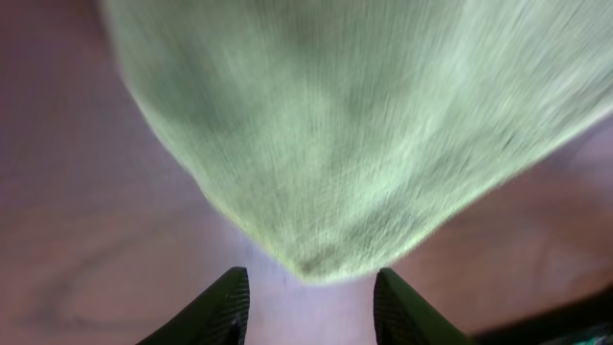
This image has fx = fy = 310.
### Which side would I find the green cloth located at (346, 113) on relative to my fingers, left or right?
Right!

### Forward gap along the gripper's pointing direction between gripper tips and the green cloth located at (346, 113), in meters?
The green cloth located at (346, 113) is 0.064 meters ahead.

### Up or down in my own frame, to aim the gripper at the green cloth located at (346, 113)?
For pointing at the green cloth located at (346, 113), the required vertical shift in the tool frame is up.

